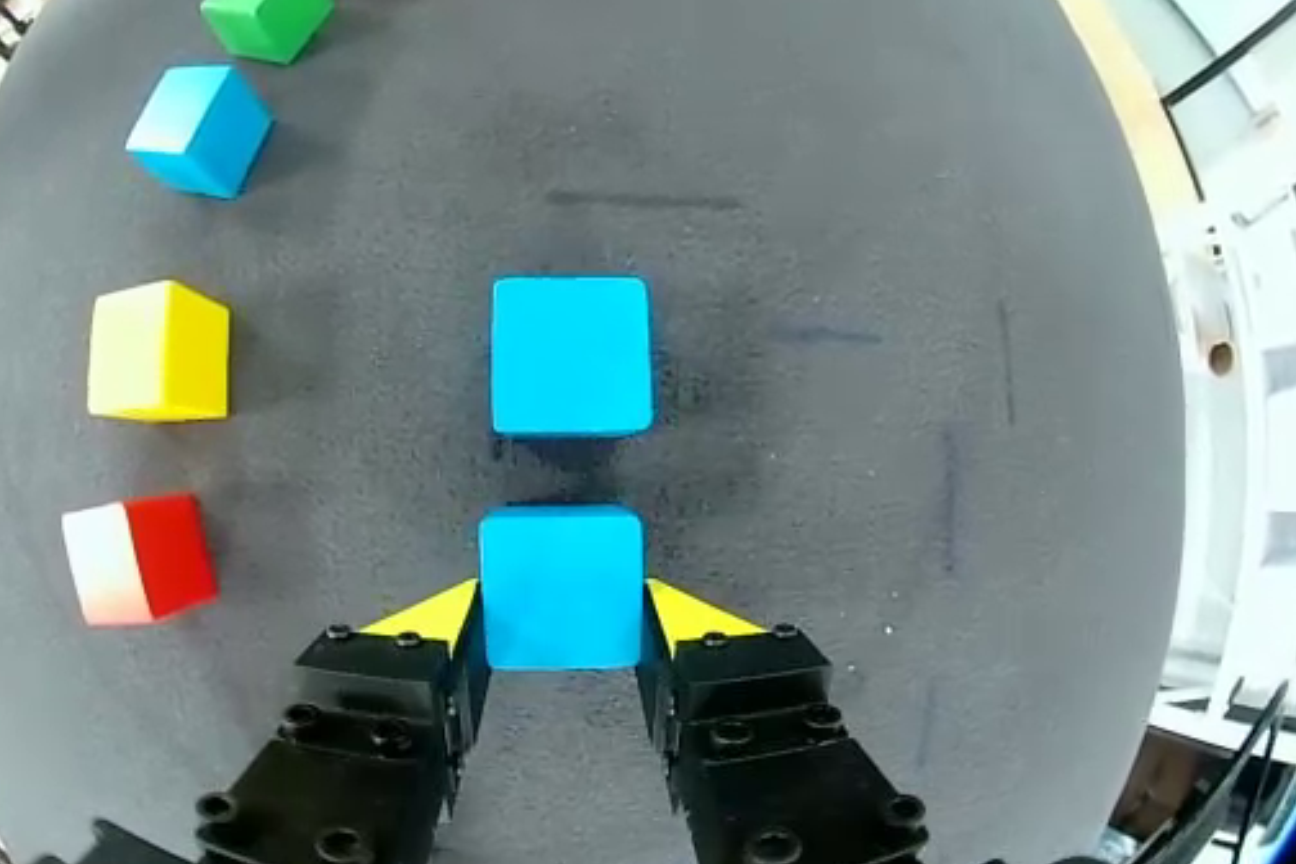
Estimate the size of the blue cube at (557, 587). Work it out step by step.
Actual span ≈ 2.8 cm
Endpoints: (482, 587), (644, 587)
Span in the image = 644 − 482 = 162 px
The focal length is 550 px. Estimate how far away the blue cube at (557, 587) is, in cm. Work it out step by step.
Distance from the camera = focal length × actual span ÷ span in the image = 550 × 2.8 ÷ 162 = 9.5 cm
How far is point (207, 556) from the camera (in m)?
0.118
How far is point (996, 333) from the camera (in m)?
0.137
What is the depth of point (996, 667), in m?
0.123
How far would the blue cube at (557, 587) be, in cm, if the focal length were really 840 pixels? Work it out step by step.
Distance from the camera = focal length × actual span ÷ span in the image = 840 × 2.8 ÷ 162 = 14.5 cm
